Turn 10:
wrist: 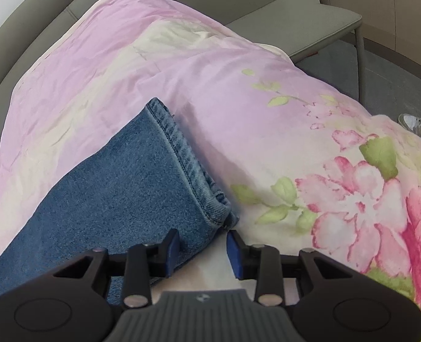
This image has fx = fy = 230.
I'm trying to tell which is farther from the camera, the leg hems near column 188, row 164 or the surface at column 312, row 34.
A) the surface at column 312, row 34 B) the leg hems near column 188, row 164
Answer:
A
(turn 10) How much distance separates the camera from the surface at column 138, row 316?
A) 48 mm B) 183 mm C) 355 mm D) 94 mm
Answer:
A
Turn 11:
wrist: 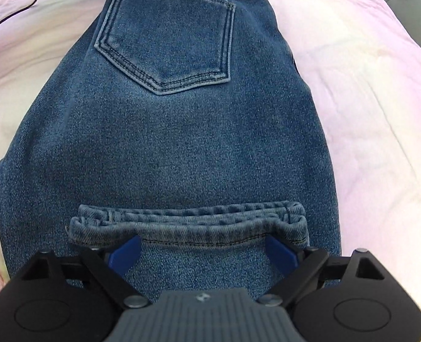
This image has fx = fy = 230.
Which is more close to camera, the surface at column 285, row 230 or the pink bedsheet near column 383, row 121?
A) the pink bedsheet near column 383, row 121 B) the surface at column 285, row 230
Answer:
B
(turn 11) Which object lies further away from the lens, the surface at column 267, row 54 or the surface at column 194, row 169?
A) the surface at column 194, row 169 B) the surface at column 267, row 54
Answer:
B
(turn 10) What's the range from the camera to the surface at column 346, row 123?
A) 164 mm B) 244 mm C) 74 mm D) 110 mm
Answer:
A
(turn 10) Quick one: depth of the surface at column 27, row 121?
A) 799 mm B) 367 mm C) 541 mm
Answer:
C
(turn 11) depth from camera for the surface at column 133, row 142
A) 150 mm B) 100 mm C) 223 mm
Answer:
A
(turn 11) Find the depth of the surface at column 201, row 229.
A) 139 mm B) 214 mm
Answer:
A
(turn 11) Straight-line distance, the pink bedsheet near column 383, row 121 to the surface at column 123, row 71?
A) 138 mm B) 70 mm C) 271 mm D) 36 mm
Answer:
C
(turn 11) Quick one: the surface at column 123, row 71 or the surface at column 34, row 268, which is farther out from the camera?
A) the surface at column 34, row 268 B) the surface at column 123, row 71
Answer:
B
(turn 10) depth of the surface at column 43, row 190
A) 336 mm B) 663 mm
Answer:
A
